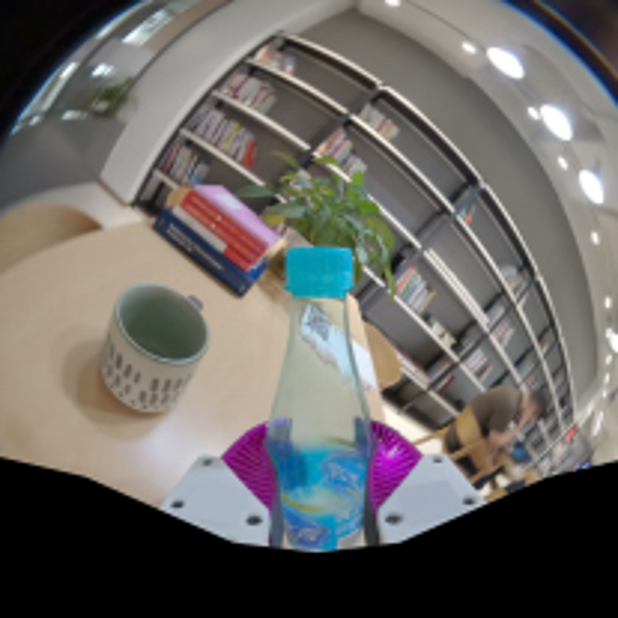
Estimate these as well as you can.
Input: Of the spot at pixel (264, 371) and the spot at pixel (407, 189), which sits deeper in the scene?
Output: the spot at pixel (407, 189)
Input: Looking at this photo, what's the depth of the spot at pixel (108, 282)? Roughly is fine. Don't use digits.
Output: twenty-eight centimetres
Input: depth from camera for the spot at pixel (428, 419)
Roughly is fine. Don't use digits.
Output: two hundred eighty-three centimetres
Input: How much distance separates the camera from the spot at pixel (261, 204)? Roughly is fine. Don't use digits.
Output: two hundred one centimetres
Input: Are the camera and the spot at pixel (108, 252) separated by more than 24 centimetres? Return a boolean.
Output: true
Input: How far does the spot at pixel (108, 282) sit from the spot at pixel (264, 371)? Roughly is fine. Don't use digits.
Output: twenty-eight centimetres
